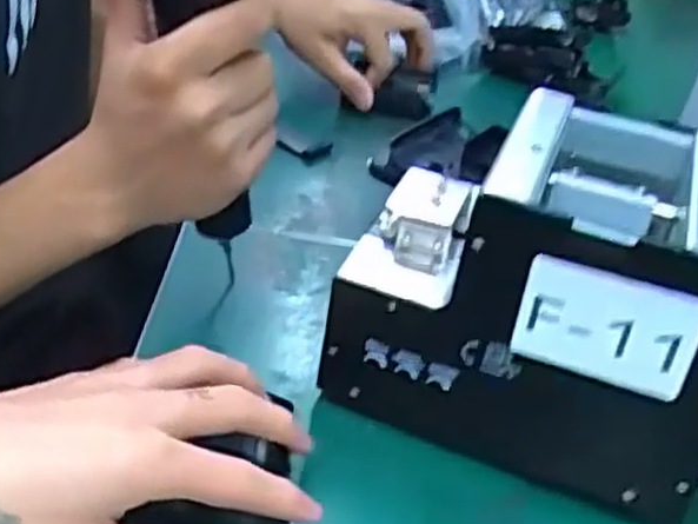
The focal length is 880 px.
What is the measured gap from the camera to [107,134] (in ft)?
1.375

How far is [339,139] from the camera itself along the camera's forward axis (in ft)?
2.227

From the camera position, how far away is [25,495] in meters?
0.305

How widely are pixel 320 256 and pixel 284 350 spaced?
9.1 centimetres

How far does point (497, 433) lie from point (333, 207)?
0.221 metres

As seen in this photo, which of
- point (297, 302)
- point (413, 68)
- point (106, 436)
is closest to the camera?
point (106, 436)

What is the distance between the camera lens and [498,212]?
14.56 inches

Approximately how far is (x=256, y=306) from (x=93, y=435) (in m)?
0.193

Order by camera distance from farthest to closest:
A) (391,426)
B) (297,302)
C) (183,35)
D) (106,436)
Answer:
(297,302)
(391,426)
(183,35)
(106,436)

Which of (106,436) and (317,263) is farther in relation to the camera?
(317,263)

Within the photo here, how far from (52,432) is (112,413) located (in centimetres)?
2.5

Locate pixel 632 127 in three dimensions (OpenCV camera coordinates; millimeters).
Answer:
(140, -67, 445)

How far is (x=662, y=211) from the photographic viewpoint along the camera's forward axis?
1.331 ft

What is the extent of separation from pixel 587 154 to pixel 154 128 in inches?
8.62

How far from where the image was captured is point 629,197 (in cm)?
41.4

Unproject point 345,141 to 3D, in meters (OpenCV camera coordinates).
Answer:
(-0.003, -0.093, 0.672)

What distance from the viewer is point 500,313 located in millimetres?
393

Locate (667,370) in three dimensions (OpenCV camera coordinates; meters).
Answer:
(0.132, 0.045, 0.378)

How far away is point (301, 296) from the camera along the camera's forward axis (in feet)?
1.714

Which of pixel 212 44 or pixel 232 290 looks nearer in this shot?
pixel 212 44

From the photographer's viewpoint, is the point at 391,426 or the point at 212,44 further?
the point at 391,426

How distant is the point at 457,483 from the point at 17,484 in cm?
21.5

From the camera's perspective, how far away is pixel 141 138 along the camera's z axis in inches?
16.30
